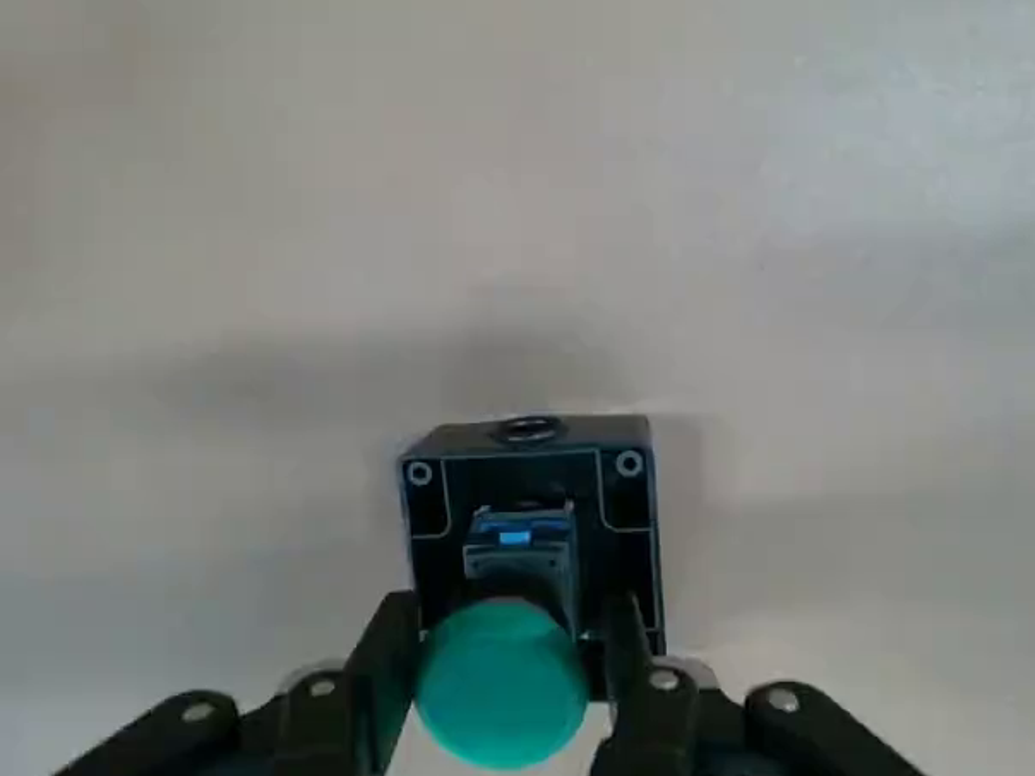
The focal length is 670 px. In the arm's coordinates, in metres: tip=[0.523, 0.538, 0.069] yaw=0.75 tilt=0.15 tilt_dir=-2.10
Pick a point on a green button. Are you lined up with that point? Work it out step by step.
Green button: pixel (504, 686)
Where the gripper would land: (514, 615)
Gap right in the picture ≈ 0.003 m
Gap up in the picture ≈ -0.003 m
Picture right, in the arm's axes = (cos(yaw), sin(yaw)) = (cos(0.75), sin(0.75)) = (0.732, 0.682)
Picture up, in the arm's axes = (-sin(yaw), cos(yaw)) = (-0.682, 0.732)
Move = gap right · picture right + gap up · picture up = 0.003 · (0.732, 0.682) + (-0.003) · (-0.682, 0.732) = (0.004, 0.000) m
Target = tip + move = (0.523, 0.538) + (0.004, 0.000) = (0.527, 0.538) m
Length of the move = √(0.004² + 0.000²) = 0.004 m
Lined up (within 0.02 m)? 0.004 < 0.02, so yes
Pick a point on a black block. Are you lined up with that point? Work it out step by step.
Black block: pixel (532, 468)
Where the gripper would land: (514, 615)
Gap right in the picture ≈ 0.000 m
Gap up in the picture ≈ 0.027 m
Picture right, in the arm's axes = (cos(yaw), sin(yaw)) = (cos(0.75), sin(0.75)) = (0.732, 0.682)
Picture up, in the arm's axes = (-sin(yaw), cos(yaw)) = (-0.682, 0.732)
Move = gap right · picture right + gap up · picture up = 0.000 · (0.732, 0.682) + 0.027 · (-0.682, 0.732) = (-0.018, 0.020) m
Target = tip + move = (0.523, 0.538) + (-0.018, 0.020) = (0.505, 0.558) m
Length of the move = √((-0.018)² + 0.020²) = 0.027 m
Lined up (within 0.02 m)? 0.027 ≥ 0.02, so no
